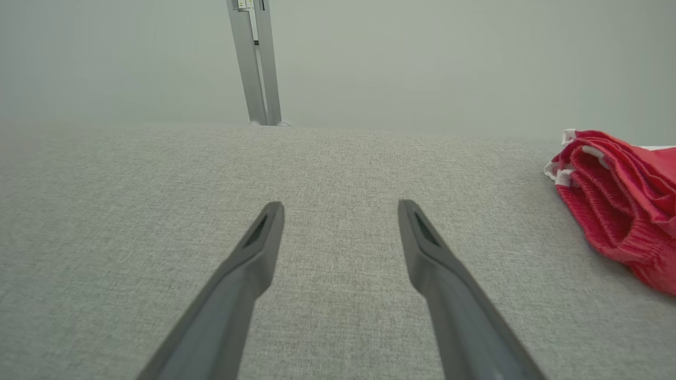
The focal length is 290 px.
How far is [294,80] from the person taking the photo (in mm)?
608

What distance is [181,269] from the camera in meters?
0.167

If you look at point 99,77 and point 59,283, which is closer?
point 59,283

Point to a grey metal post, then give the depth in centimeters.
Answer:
(255,49), 57.6 centimeters

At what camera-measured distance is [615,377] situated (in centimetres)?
12.9

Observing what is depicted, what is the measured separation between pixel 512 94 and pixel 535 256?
0.529 m

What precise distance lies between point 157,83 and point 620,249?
0.790 metres

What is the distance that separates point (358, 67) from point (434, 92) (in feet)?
0.554

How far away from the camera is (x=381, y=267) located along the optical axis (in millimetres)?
174

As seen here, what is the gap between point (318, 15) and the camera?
1.739 feet

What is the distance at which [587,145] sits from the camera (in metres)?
0.216

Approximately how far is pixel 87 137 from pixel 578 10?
31.25 inches

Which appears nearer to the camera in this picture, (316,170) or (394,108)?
(316,170)

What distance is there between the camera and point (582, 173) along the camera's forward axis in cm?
22.1

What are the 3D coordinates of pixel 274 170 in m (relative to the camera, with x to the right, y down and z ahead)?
(-0.058, -0.018, 0.257)

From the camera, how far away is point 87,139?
31.1 cm

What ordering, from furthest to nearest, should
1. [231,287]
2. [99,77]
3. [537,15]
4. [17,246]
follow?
[99,77]
[537,15]
[17,246]
[231,287]

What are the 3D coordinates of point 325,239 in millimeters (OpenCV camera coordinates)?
(-8, 33, 190)
